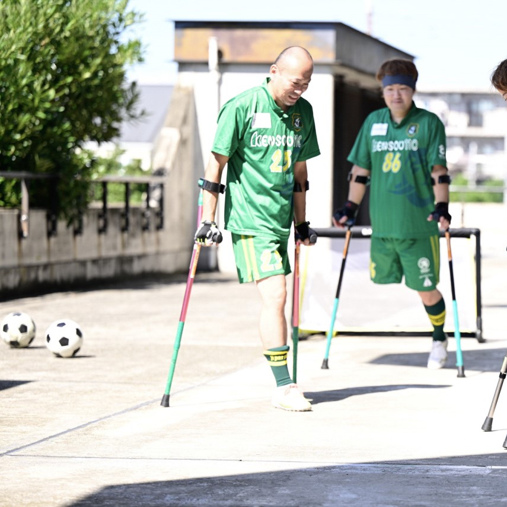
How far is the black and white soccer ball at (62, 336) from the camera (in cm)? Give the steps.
Edges: (64, 319), (64, 357)
Real size ≈ 27.7 cm
Size in the image = 357 - 319 = 38 px
Focal length ≈ 2100 px
Depth = focal length × real size / size in the image = 2100 × 27.7 / 38 = 1530.8 cm
